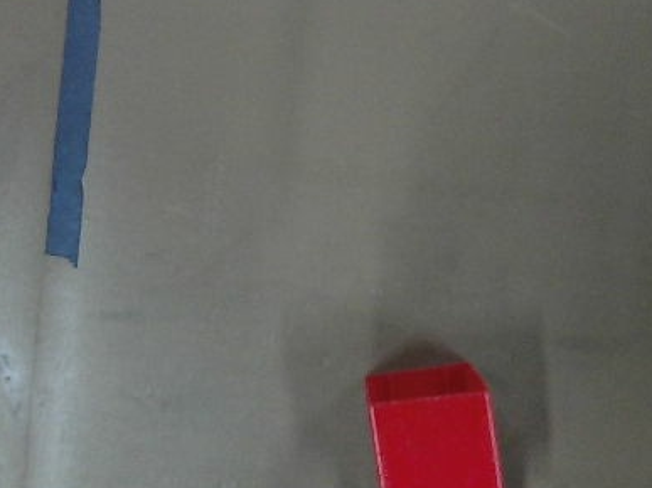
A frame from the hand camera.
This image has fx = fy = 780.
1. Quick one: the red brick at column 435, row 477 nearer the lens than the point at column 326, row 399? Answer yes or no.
Yes
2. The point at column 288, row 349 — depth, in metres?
0.230 metres
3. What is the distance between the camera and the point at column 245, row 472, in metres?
0.233 metres
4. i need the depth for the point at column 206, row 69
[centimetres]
22.5 centimetres
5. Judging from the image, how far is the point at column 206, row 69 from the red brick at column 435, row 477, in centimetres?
12.8 centimetres
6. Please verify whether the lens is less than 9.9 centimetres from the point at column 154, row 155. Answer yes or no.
No
